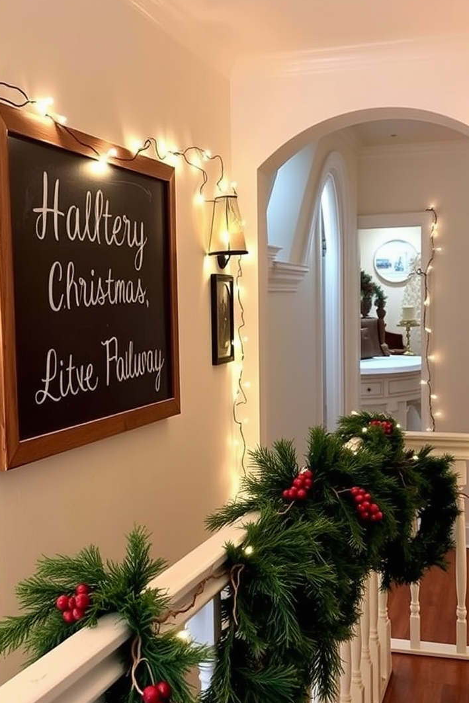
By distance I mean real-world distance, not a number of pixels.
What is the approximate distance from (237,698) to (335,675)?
38cm

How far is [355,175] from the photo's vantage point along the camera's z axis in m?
5.60

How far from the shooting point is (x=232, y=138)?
3386 mm

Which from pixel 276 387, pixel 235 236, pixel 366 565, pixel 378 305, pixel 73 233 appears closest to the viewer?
pixel 366 565

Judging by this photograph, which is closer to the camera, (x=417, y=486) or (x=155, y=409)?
(x=417, y=486)

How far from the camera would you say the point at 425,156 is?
17.7 ft

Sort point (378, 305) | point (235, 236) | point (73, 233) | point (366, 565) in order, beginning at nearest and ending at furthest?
point (366, 565) → point (73, 233) → point (235, 236) → point (378, 305)

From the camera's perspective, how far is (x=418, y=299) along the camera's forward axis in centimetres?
668

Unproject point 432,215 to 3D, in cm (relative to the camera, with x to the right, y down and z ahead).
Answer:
(130, -90, 531)

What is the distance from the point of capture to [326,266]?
5.52 meters

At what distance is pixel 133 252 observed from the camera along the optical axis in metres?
2.41

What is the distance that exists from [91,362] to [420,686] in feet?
6.07

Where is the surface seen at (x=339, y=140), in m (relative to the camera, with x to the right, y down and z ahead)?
(0.66, -1.32, 5.02)

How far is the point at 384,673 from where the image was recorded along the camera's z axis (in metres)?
2.94

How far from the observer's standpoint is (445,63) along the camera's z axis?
308 cm

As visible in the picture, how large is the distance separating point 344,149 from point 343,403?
66.4 inches

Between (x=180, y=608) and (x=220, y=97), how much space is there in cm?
258

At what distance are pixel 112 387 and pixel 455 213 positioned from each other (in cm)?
362

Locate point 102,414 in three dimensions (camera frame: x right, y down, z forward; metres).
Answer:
(-0.37, 0.18, 2.23)

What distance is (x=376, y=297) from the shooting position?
21.9 ft

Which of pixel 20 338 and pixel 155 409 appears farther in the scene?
pixel 155 409

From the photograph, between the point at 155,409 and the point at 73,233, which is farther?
the point at 155,409

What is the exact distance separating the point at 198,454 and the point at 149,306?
0.74m
